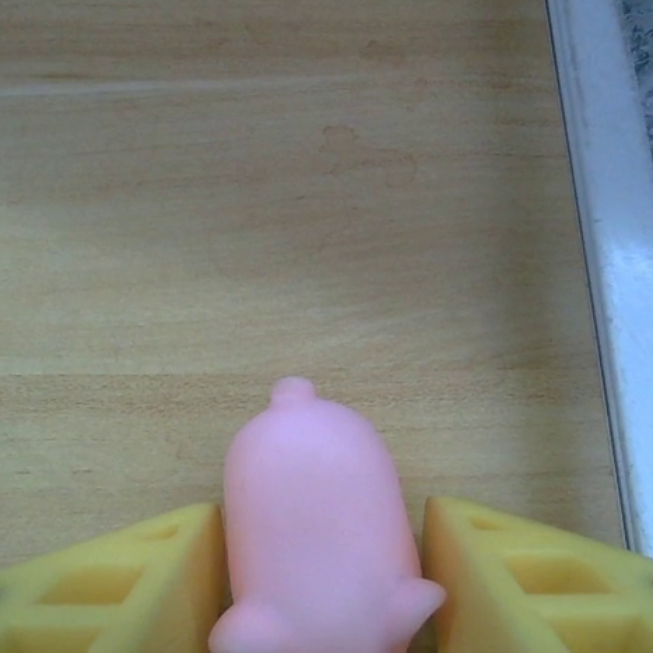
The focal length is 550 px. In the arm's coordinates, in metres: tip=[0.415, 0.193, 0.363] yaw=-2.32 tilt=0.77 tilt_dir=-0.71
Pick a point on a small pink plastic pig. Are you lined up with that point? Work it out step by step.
Small pink plastic pig: at (326, 579)
Spot straight below the gripper: (324, 524)
Gap right in the image ≈ 0.001 m
Gap up in the image ≈ -0.006 m
Image right, in the arm's axes = (cos(yaw), sin(yaw)) = (cos(-2.32), sin(-2.32)) = (-0.681, -0.732)
Image up, in the arm's axes = (-sin(yaw), cos(yaw)) = (0.732, -0.681)
Move = gap right × image right + gap up × image up = 0.001 × (-0.681, -0.732) + (-0.006) × (0.732, -0.681) = (-0.005, 0.003) m
Target = tip + move = (0.415, 0.193) + (-0.005, 0.003) = (0.410, 0.196) m
Distance to move = √((-0.005)² + 0.003²) = 0.006 m
Lined up (within 0.02 m)? 0.006 < 0.02, so yes
